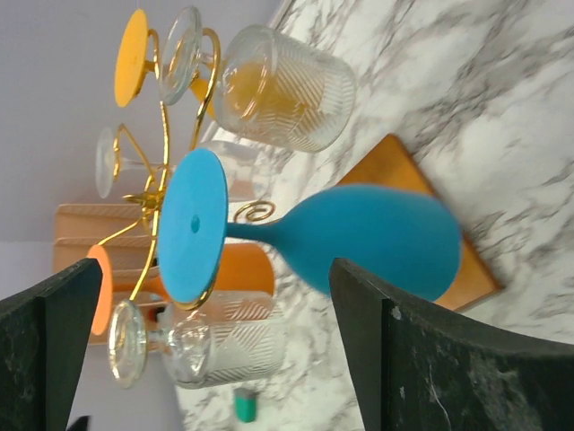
Input: Determine if the end effector, advanced 20 centimetres along its pointing direction, would still be short of the marble. Yes or no?
Output: yes
Input: Which way is the marble from the gripper, left or right?
Output: right
